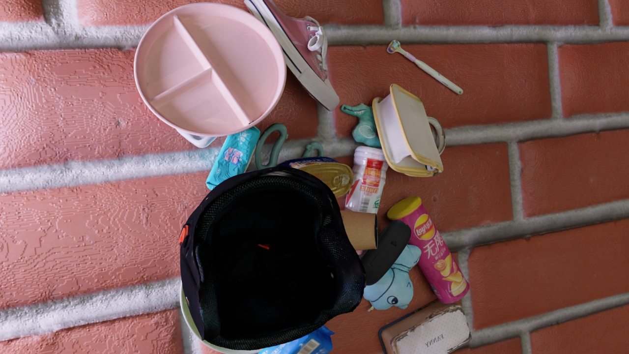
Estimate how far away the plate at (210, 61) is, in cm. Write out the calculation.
Edges: (133, 69), (286, 69)
Physical size across the line of sight: about 23.8 cm
Size in the image = 286 - 133 = 153 px
Focal length: about 450 px
Depth = focal length * physical size / size in the image = 450 * 23.8 / 153 = 70.0 cm
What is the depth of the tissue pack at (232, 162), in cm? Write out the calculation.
Edges: (256, 127), (209, 189)
Physical size across the line of sight: about 12.8 cm
Size in the image = sqrt((256 - 209)^2 + (189 - 127)^2) = 78 px
Depth = focal length * physical size / size in the image = 450 * 12.8 / 78 = 73.8 cm
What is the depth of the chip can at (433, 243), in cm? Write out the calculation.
Edges: (400, 200), (460, 299)
Physical size across the line of sight: about 22.5 cm
Size in the image = sqrt((460 - 400)^2 + (299 - 200)^2) = 116 px
Depth = focal length * physical size / size in the image = 450 * 22.5 / 116 = 87.3 cm
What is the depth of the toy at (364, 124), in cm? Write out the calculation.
Edges: (360, 103), (371, 147)
Physical size across the line of sight: about 8.4 cm
Size in the image = sqrt((371 - 360)^2 + (147 - 103)^2) = 45 px
Depth = focal length * physical size / size in the image = 450 * 8.4 / 45 = 84.0 cm
